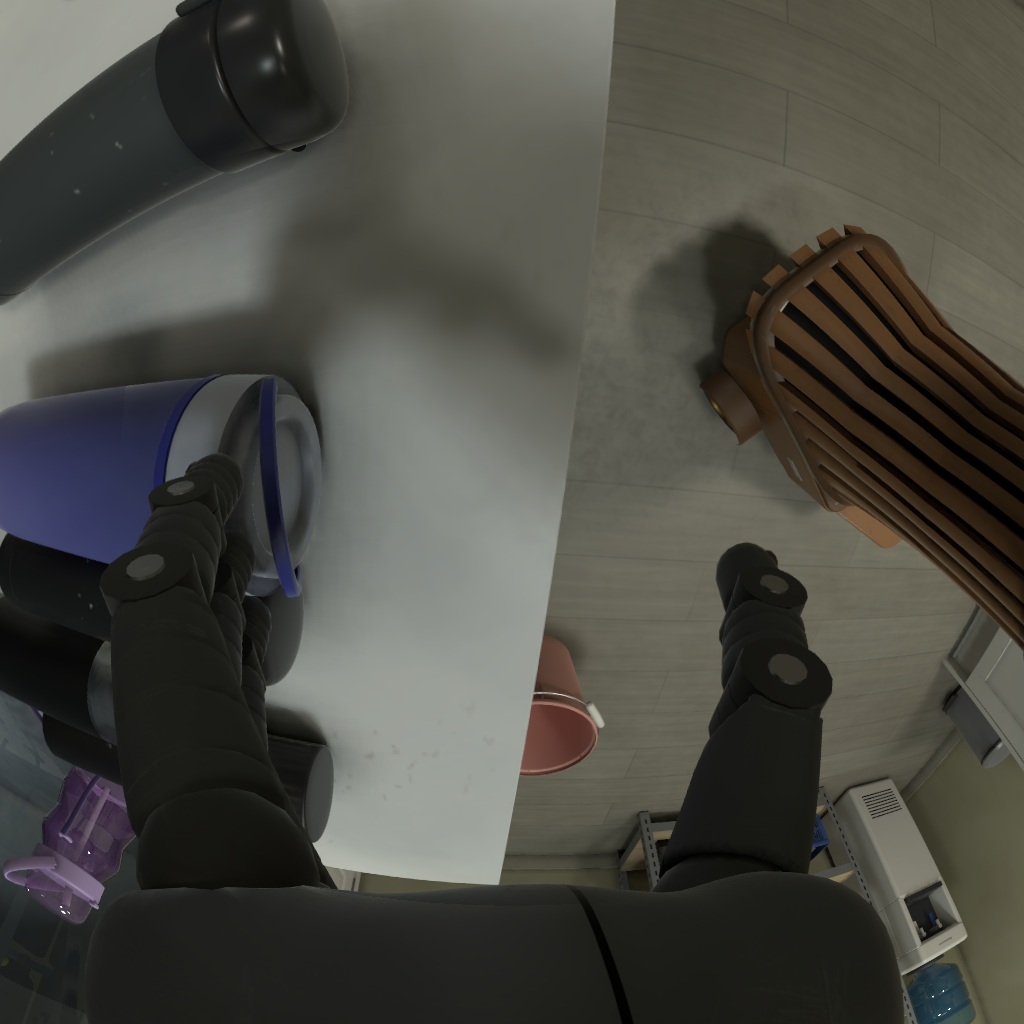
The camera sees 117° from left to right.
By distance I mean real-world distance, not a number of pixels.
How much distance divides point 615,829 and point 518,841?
1.307 feet

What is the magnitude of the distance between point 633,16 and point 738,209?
0.446m

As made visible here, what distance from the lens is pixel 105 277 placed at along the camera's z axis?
0.164 m

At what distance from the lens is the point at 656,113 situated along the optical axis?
69.3cm

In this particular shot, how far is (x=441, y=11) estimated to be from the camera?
12.4 centimetres

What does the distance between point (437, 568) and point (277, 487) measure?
0.368ft

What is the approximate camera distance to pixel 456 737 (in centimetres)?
29.5

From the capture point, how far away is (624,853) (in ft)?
5.640

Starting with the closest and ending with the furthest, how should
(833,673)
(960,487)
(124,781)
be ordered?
(124,781) < (960,487) < (833,673)

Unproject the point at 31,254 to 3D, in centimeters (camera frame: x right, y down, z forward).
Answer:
(-19.2, -10.3, 11.4)

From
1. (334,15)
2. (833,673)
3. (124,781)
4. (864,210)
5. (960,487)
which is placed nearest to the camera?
(124,781)

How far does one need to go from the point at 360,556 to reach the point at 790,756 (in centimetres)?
20.5

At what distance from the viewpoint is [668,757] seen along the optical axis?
148.5cm

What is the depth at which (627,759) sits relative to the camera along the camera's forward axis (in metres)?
1.478

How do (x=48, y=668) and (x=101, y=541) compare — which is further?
(x=48, y=668)

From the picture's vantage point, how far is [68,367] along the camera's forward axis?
182 mm

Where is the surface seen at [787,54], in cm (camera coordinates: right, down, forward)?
(55.8, -92.7, 59.9)

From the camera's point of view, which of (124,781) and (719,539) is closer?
(124,781)

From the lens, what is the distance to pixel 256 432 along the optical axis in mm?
142

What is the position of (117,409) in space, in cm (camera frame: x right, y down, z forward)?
(-14.2, -3.7, 13.9)

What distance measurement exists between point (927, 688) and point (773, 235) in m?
1.824

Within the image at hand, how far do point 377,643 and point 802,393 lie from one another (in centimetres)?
68.5

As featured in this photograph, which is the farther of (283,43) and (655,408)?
(655,408)
